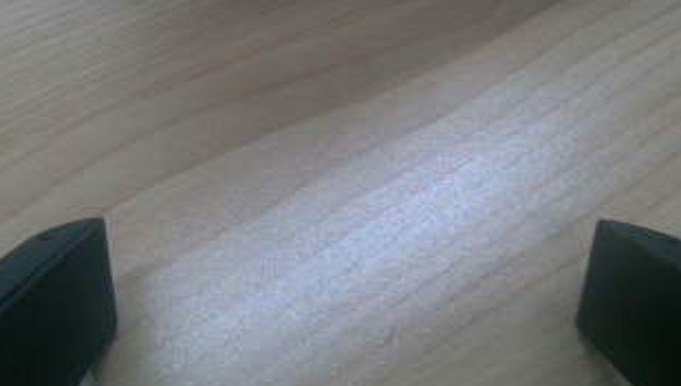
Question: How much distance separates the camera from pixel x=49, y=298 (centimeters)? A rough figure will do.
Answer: 7 centimeters

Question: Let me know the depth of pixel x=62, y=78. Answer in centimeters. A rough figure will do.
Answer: 16 centimeters

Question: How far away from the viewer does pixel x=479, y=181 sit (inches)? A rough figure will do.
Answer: 6 inches

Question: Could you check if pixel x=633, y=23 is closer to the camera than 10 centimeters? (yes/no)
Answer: no

